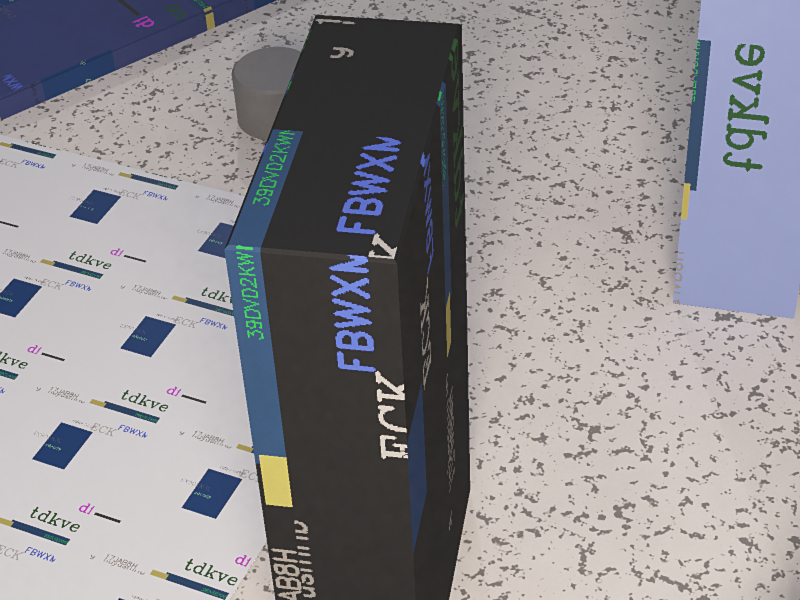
The spot at pixel (238, 587) is more remote from the camera than the spot at pixel (353, 304) by 0.149 metres.
From the viewpoint of this photo, the box at (359, 314) is 0.362 metres away.
The spot at pixel (586, 228) lies at roughly 0.630 metres from the camera.
Of the spot at pixel (297, 157) and the spot at pixel (178, 306), the one in front from the camera's view is the spot at pixel (297, 157).
Seen from the camera, of the spot at pixel (674, 452) and the spot at pixel (422, 385) the further one is the spot at pixel (674, 452).
